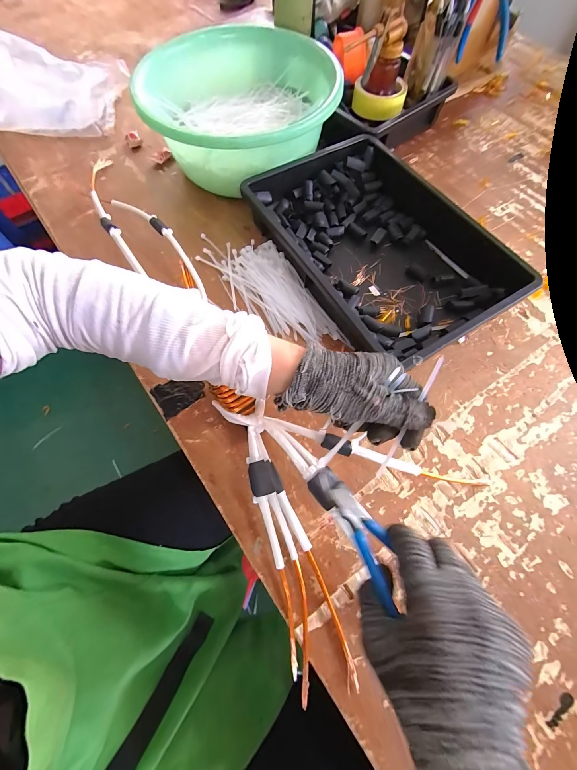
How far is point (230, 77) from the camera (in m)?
0.43
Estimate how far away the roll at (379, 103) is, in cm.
54.6
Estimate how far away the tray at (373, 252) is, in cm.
43.6
